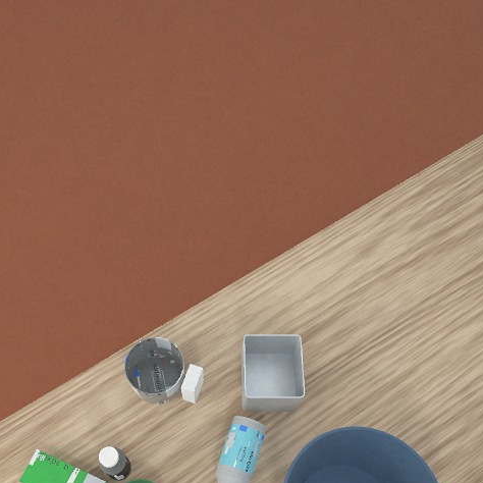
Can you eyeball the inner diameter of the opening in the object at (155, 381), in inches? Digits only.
4.0
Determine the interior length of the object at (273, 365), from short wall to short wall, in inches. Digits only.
4.4
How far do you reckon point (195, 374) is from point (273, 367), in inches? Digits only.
6.7
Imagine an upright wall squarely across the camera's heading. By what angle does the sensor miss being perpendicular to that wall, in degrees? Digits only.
30
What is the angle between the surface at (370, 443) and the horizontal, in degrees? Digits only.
78
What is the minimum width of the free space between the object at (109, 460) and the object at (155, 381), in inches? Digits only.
3.9
